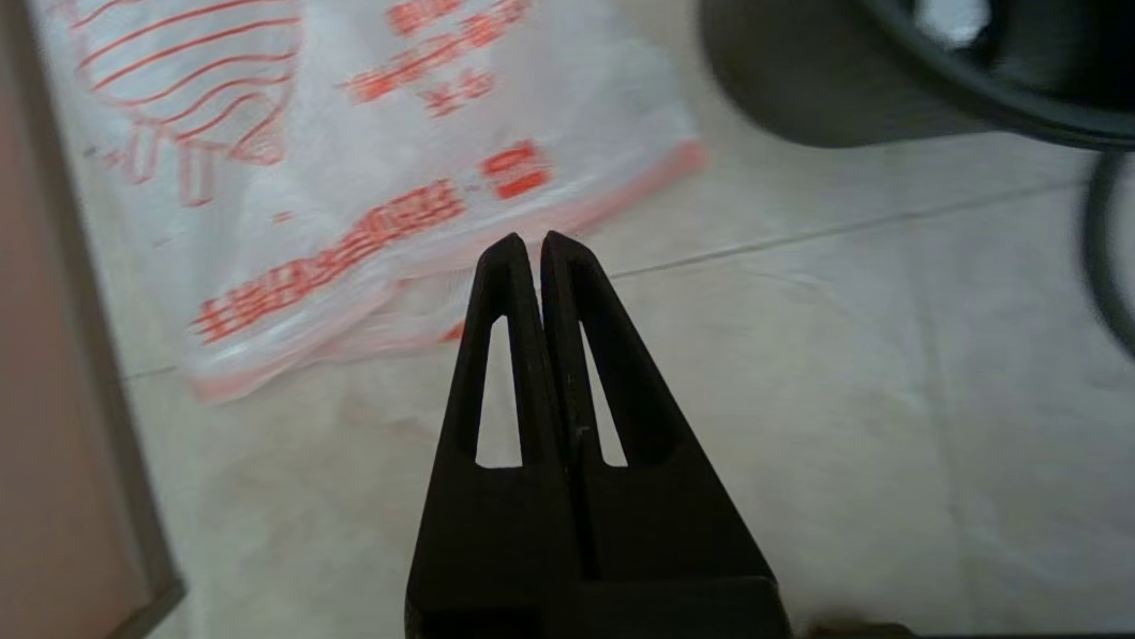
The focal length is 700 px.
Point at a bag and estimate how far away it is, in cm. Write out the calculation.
Location: (370, 92)
Edge pixels: (99, 152), (615, 13)
Span in pixels = sqrt((615 - 99)^2 + (152 - 13)^2) = 534 px
Physical span ≈ 33.7 cm
Depth = focal length * physical span / span in pixels = 700 * 33.7 / 534 = 44.2 cm
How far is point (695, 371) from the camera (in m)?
0.511
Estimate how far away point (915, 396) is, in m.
0.498
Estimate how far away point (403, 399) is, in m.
0.536
